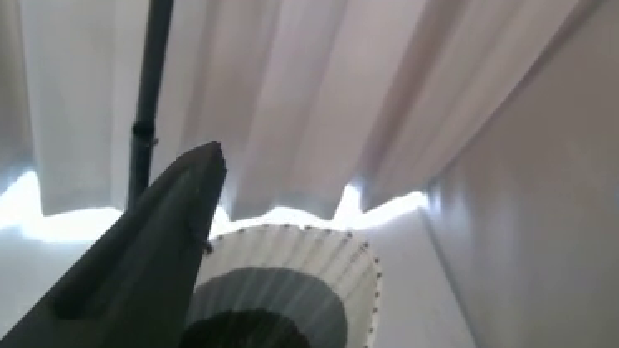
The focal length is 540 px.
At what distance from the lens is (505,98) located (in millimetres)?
1384

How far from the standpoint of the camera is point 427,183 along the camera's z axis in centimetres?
162.7

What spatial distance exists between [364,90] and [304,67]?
0.553 ft

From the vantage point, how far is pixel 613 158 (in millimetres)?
1095

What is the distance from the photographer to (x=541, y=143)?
127.6cm

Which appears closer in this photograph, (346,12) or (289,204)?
(346,12)

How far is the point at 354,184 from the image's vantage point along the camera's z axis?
1.533m

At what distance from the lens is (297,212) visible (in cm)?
153.2

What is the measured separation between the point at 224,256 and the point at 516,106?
2.858 ft

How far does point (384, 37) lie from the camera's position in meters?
1.154

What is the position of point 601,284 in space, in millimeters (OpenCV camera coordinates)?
(642, 244, 1099)

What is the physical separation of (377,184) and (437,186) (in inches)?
7.69

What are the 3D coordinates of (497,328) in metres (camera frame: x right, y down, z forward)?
(0.497, 0.411, 1.363)

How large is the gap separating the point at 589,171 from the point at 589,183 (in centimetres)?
2.7

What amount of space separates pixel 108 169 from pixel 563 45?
1119mm

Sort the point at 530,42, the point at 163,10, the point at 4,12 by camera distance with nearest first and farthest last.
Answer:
the point at 163,10 → the point at 4,12 → the point at 530,42

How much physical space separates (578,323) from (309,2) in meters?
0.916

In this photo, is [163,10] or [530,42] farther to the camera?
[530,42]

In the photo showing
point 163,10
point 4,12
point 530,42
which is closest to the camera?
point 163,10

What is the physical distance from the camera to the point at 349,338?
970mm

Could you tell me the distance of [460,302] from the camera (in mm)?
1480

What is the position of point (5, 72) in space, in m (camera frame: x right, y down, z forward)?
(-0.564, -0.193, 1.085)

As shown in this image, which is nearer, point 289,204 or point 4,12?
point 4,12
